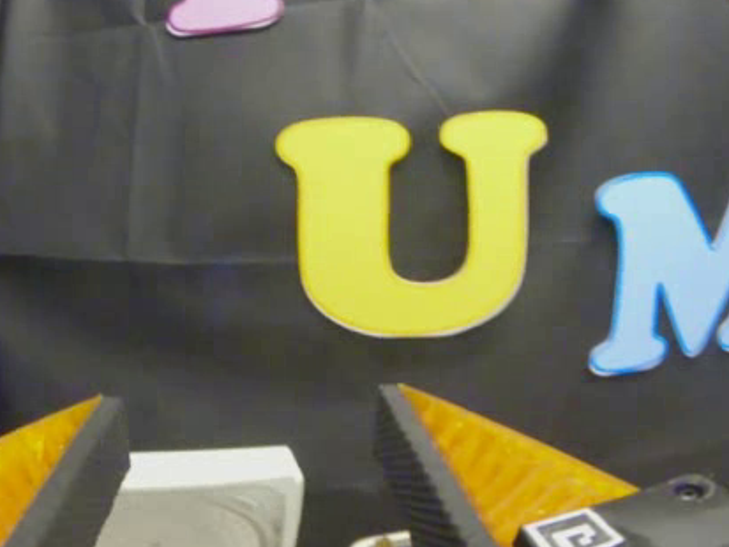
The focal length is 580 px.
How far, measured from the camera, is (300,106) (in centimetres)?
71.5

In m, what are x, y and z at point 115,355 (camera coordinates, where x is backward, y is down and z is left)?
(-0.758, 0.149, 0.349)

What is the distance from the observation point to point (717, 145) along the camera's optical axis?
669mm

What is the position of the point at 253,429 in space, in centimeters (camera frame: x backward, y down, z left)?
(-76.4, 25.6, 14.4)

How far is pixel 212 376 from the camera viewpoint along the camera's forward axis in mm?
754

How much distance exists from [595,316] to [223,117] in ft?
1.953

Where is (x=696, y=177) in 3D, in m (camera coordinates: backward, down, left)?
(-0.677, -0.116, -0.466)

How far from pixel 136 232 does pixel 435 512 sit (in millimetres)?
722

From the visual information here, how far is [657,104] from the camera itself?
26.36 inches

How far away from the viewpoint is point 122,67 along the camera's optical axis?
72.6cm

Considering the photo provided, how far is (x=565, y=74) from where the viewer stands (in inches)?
26.67

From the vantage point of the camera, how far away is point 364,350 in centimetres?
74.0

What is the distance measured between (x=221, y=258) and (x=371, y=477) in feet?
1.362

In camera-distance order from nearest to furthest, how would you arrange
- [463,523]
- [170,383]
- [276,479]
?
[463,523], [276,479], [170,383]

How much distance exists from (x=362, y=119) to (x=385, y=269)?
0.719 feet

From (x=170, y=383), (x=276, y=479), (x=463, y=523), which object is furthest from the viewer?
(x=170, y=383)

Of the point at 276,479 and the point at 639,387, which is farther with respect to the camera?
the point at 639,387

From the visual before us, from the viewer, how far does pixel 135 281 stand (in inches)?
29.14

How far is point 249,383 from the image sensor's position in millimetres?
753

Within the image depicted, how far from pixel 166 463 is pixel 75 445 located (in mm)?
314

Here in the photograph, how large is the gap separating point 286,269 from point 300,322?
0.269 ft

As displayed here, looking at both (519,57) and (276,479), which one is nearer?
(276,479)

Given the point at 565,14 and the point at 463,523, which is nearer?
the point at 463,523
